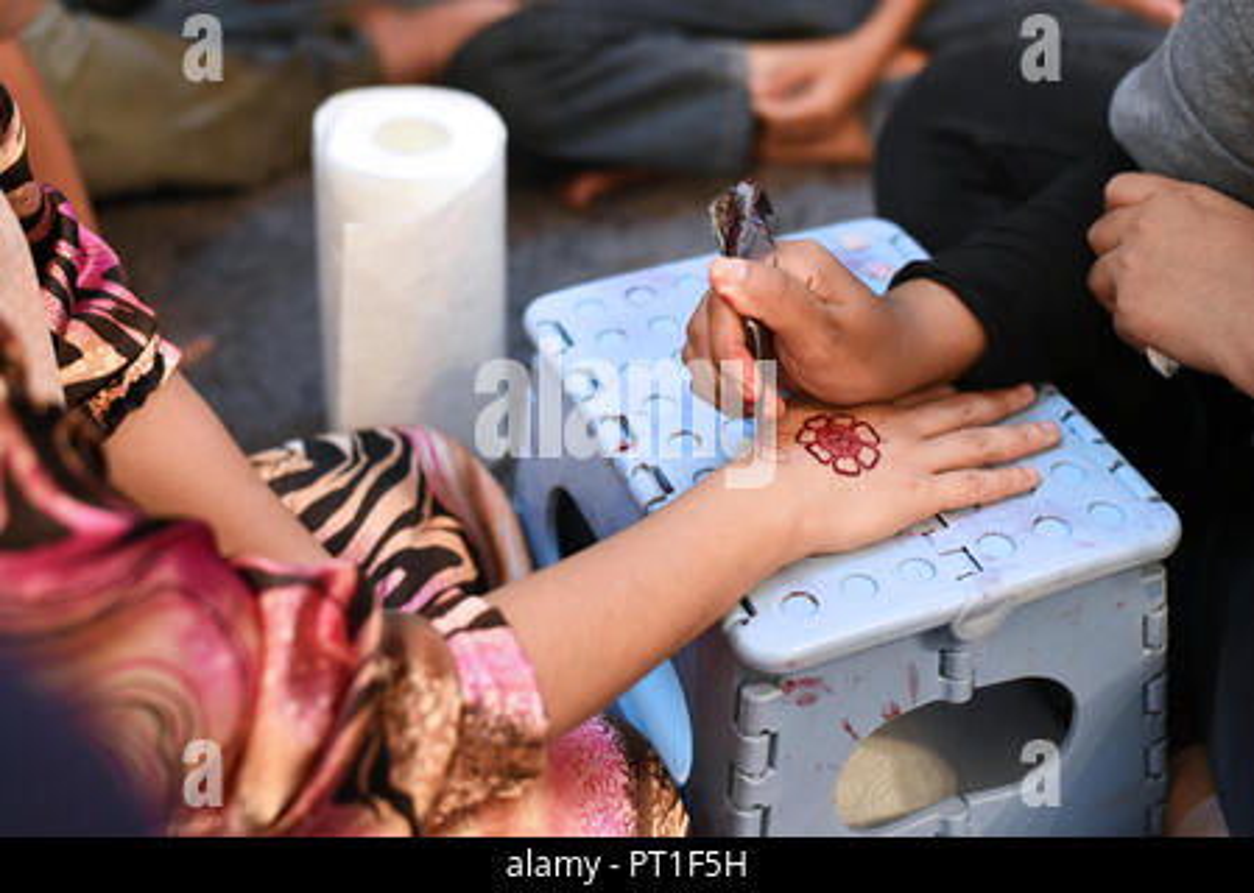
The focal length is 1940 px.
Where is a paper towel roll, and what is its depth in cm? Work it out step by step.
Pixel: (409, 252)
Edges: (409, 419), (411, 87)
Size in pixels = sqrt((411 - 409)**2 + (419 - 87)**2) = 332 px
Real size ~ 23.0 cm
Distance from the camera = focal length * real size / size in pixels = 1940 * 23.0 / 332 = 134.4 cm
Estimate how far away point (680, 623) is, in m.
0.97
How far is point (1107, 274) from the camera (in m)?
1.10
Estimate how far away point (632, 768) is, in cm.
100.2
